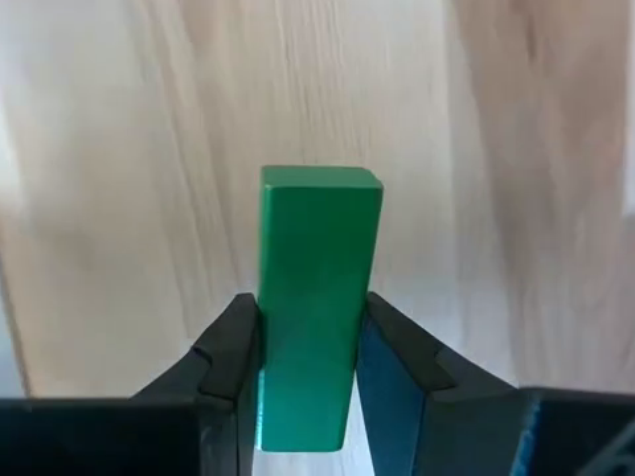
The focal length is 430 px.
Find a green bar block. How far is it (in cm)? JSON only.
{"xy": [322, 200], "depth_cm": 8.3}
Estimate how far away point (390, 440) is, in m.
0.073
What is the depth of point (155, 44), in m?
0.125
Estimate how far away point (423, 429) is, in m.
0.061
